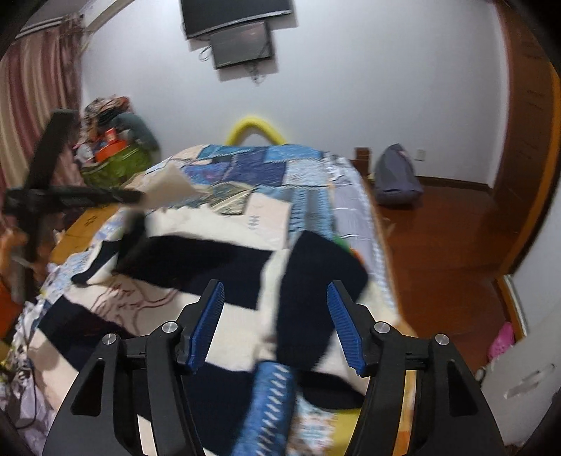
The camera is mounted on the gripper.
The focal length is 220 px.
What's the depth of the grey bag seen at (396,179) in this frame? 1.156 m
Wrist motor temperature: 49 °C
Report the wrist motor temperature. 49 °C
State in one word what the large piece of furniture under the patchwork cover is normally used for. sleeping
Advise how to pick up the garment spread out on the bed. pinch the fabric gently and lift slowly
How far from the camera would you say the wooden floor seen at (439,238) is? 1.021 m
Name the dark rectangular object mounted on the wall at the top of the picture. a flat screen or TV
